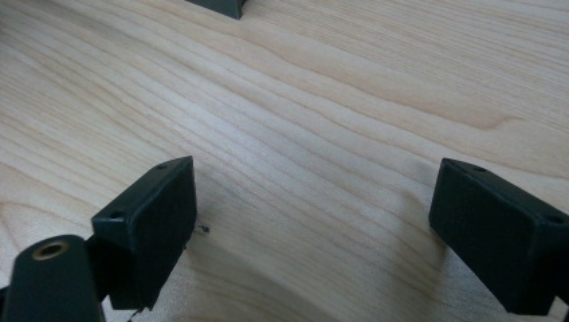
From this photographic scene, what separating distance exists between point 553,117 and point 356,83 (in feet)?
0.269

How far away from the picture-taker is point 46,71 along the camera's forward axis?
0.438 ft

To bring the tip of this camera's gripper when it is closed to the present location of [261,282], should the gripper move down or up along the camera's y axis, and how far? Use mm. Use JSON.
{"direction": "down", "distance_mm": 32}

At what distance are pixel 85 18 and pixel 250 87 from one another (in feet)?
0.331

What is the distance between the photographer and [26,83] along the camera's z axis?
13.0cm

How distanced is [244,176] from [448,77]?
0.101m

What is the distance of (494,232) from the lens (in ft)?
0.219

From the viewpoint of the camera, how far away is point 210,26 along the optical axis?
0.483 feet

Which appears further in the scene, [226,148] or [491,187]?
[226,148]

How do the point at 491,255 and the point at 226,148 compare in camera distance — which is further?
the point at 226,148

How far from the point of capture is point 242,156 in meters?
0.113

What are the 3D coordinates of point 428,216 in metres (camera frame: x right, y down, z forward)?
(0.050, 0.019, 0.101)

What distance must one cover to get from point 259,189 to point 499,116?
10.4 centimetres

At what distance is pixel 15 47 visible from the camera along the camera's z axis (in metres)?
0.141

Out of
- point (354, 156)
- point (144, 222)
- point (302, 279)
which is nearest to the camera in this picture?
point (144, 222)

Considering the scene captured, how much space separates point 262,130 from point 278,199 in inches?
1.18

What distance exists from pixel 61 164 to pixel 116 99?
34 mm

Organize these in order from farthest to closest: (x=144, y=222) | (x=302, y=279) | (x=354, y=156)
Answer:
(x=354, y=156) → (x=302, y=279) → (x=144, y=222)

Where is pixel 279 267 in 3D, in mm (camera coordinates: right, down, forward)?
(-1, 34, 94)

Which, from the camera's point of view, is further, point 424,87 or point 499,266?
point 424,87

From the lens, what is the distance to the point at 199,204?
104mm

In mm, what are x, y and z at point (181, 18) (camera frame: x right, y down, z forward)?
(-53, -74, 150)

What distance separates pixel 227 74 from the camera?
13.2cm

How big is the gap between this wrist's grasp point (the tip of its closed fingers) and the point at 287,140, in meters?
0.017

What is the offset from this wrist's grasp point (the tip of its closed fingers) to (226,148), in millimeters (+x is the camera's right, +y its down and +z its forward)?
(-31, -11, 2)

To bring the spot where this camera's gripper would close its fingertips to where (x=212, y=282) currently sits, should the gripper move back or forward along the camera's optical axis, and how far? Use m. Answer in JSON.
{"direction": "back", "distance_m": 0.020}

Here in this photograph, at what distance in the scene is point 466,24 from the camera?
0.147 metres
